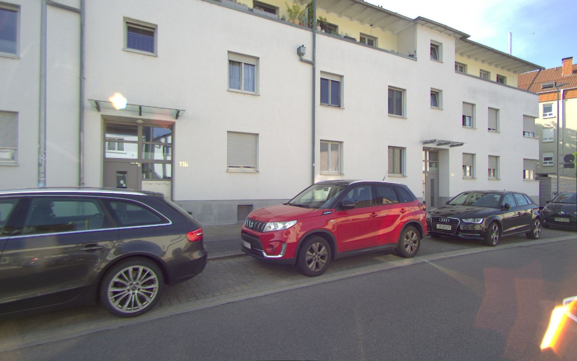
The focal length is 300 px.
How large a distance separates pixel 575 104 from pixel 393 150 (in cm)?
3489

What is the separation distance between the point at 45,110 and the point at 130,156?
2.39 meters

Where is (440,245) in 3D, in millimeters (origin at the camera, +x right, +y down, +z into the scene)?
(3749, 1500, 7417)

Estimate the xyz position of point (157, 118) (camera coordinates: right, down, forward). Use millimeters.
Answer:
(-4342, -2008, 9615)

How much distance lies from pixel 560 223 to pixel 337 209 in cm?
1090

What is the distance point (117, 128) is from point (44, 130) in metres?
3.66

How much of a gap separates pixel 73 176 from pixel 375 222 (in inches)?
326

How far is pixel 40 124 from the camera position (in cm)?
702

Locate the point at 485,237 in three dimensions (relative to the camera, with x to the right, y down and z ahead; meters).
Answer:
(5.04, 1.36, 7.65)

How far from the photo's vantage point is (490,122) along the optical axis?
1806 centimetres

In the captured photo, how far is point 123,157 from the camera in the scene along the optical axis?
31.0 ft

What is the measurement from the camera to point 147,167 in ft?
36.3

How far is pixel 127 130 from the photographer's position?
1181cm

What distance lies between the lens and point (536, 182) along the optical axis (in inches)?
870

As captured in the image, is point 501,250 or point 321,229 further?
point 501,250

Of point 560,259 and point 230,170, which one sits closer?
point 560,259

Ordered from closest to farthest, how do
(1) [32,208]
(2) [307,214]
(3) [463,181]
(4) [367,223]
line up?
(1) [32,208], (2) [307,214], (4) [367,223], (3) [463,181]

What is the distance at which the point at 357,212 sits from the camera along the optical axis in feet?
18.0

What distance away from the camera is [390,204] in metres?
6.05

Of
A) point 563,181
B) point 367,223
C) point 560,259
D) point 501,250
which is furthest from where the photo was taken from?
point 563,181

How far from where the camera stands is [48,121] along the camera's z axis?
8127 millimetres

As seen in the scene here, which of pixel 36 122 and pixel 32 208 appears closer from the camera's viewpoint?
pixel 32 208

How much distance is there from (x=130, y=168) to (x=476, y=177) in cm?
1761
